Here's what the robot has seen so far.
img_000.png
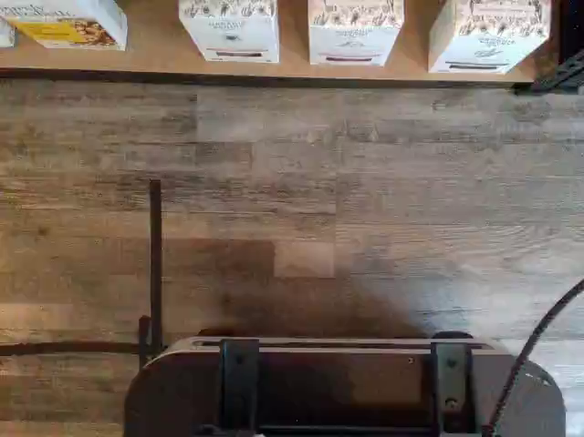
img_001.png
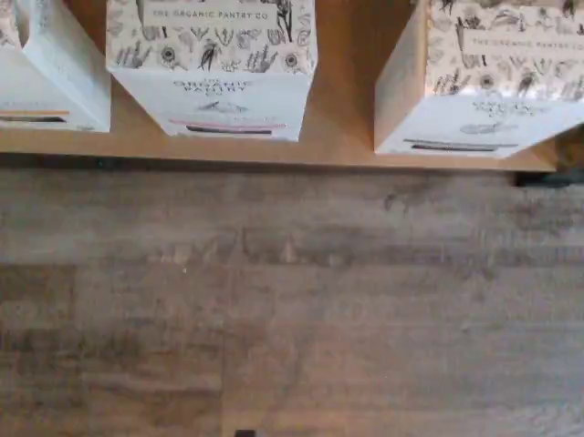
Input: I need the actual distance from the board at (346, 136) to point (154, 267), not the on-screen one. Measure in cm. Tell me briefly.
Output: Straight line: 23.3 cm.
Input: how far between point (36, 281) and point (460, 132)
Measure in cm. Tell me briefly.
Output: Close to 42.5 cm.
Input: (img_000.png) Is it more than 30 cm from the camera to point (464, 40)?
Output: yes
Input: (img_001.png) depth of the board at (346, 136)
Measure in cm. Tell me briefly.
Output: I'd estimate 50.7 cm.
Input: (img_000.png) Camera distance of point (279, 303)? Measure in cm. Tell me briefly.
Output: Depth: 96.9 cm.
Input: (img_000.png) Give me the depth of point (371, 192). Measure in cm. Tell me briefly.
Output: 96.2 cm from the camera.
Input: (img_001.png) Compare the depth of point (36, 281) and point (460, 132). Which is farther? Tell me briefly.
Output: Point (36, 281) lies farther out.
